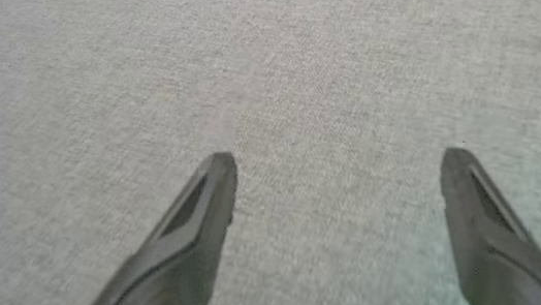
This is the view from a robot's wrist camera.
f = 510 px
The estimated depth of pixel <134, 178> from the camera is 15.7 centimetres.
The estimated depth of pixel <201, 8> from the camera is 21.8 centimetres.
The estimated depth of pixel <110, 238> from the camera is 14.4 centimetres.
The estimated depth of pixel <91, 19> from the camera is 23.6 centimetres.
